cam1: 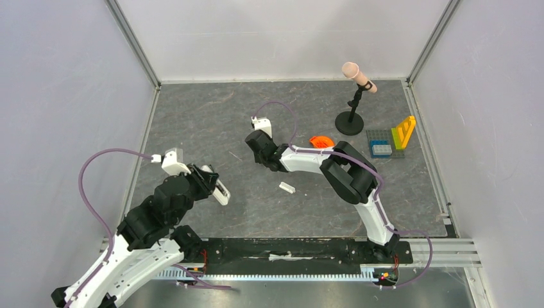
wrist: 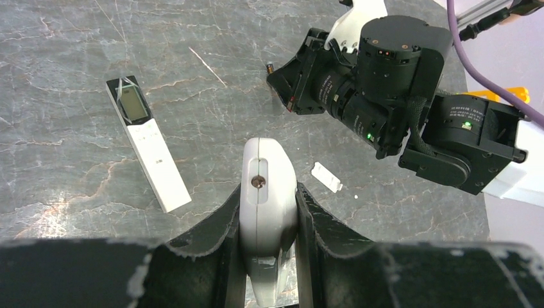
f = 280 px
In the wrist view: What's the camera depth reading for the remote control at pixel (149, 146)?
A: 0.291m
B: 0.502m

A

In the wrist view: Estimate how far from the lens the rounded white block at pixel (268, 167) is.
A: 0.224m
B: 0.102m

B

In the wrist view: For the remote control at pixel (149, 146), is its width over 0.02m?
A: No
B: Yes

B

